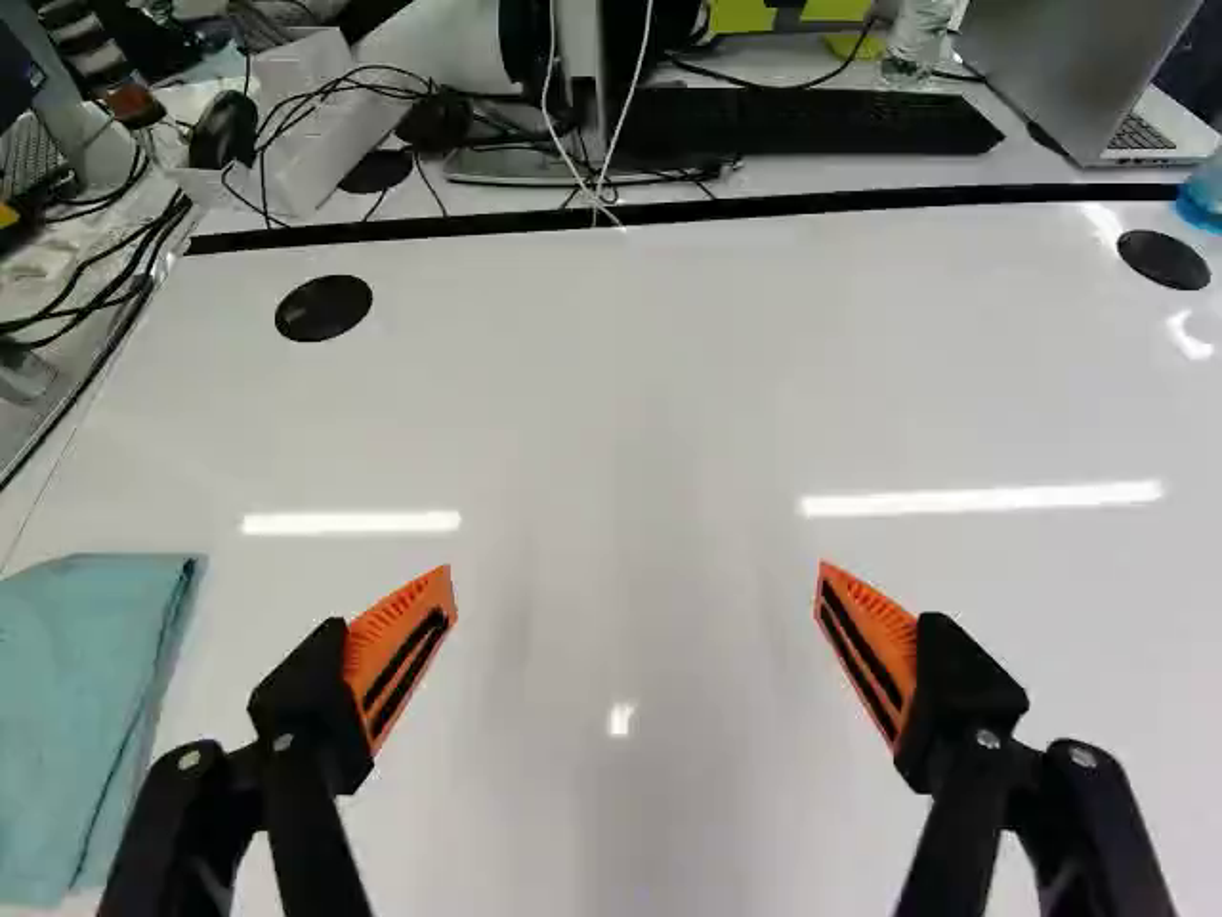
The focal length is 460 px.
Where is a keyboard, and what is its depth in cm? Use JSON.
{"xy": [676, 123], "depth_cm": 50.8}
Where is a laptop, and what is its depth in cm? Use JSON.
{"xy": [1072, 62], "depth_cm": 47.1}
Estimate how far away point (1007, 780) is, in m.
0.095
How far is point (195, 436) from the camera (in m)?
0.359
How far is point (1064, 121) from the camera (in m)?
0.496
